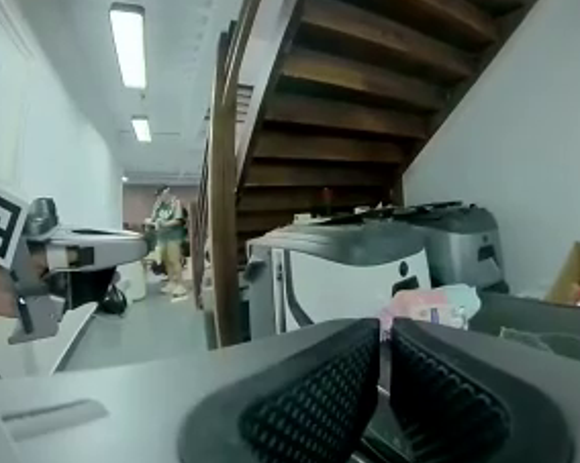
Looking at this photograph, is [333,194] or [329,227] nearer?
[329,227]

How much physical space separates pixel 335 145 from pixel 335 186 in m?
0.365

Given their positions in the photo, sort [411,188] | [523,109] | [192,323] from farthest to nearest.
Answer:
[192,323] → [411,188] → [523,109]

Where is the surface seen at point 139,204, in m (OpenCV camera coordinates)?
(-2.952, -0.438, 6.134)

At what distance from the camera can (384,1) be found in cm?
108.5

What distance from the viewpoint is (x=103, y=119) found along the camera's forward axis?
13.503ft

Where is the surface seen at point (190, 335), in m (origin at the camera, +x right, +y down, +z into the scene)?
(-0.986, 1.021, 3.136)

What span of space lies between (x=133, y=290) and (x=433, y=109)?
4.434 metres

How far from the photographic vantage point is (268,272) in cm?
118.7

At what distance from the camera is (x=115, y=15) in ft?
4.858

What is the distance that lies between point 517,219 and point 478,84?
861 millimetres

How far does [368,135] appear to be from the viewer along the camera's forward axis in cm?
190.3

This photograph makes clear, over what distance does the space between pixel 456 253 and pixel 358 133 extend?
999mm

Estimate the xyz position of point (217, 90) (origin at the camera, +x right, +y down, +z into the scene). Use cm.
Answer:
(-49.2, -86.1, 186.8)

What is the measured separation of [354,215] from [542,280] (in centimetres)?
114.4

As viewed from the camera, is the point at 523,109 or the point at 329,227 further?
the point at 523,109

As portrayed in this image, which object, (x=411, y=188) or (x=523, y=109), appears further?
(x=411, y=188)

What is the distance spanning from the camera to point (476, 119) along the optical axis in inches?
60.10

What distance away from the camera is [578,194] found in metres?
1.058

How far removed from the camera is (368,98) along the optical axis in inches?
62.95

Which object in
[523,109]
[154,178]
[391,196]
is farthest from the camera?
[154,178]

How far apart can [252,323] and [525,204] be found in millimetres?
1489

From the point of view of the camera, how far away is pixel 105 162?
4661 millimetres
